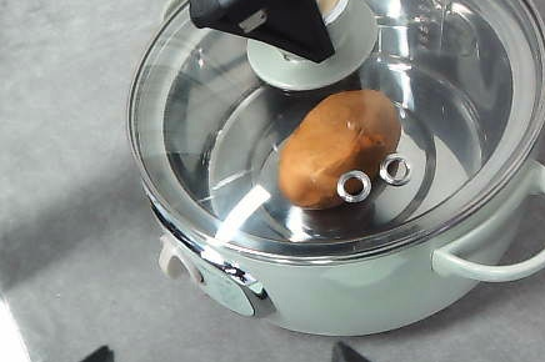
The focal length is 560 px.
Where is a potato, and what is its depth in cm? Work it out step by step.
Location: (350, 130)
Edge pixels: (294, 204), (382, 94)
Apparent size = sqrt((382 - 294)^2 + (204 - 94)^2) = 141 px
True size: about 9.0 cm
Depth = focal length * true size / apparent size = 560 * 9.0 / 141 = 35.7 cm
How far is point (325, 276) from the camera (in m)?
0.29
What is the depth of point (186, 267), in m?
0.34
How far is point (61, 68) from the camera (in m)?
0.61
